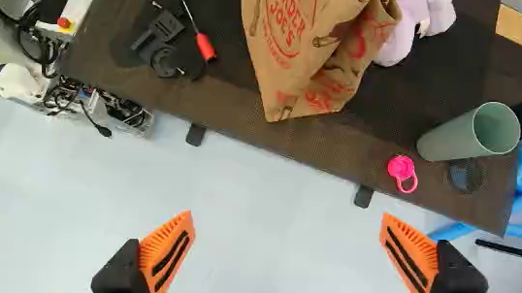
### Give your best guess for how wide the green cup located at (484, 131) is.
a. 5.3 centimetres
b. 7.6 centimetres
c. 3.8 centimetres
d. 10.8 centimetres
b

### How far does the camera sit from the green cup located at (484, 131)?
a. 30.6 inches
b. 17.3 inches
b

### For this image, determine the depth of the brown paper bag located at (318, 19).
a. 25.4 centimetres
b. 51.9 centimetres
a

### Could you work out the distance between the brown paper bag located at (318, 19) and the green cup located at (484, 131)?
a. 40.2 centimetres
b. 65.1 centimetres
a

